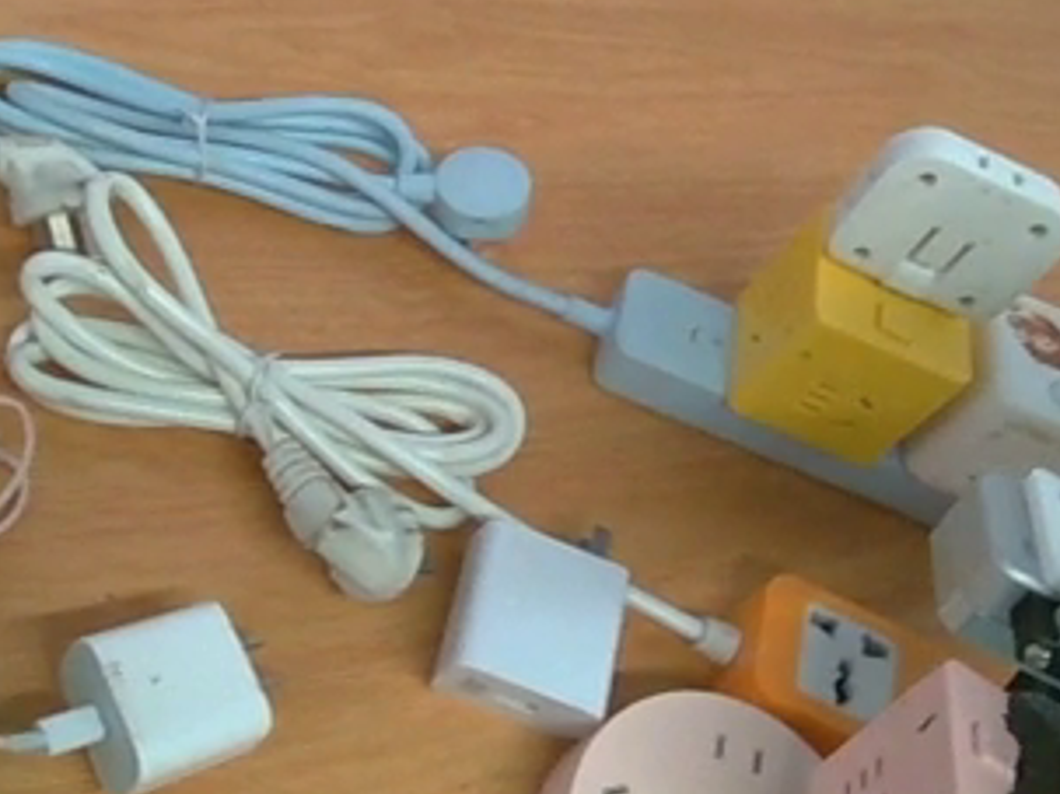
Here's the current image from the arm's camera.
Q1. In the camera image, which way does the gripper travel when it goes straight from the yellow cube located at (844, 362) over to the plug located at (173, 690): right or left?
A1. Left.

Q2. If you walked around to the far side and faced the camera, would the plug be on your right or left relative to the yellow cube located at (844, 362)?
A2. Right.

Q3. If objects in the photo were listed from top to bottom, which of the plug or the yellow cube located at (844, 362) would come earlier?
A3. The yellow cube.

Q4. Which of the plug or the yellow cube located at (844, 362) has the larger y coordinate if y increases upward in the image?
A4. The yellow cube.

